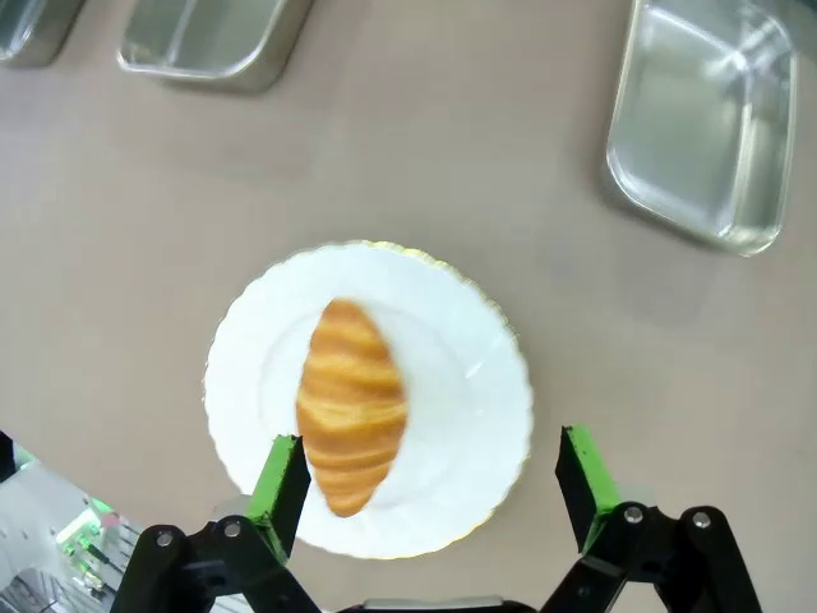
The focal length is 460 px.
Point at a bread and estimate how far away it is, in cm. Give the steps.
Position in the image: (347, 404)
Edge pixels: (296, 397), (405, 422)
Size in pixels = √((405 - 296)² + (422 - 397)²) = 112 px
Real size ≈ 6.9 cm
Depth = focal length · real size / size in pixels = 460 · 6.9 / 112 = 28.3 cm
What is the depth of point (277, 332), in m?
0.296
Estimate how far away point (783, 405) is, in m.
0.276
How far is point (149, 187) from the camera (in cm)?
30.7
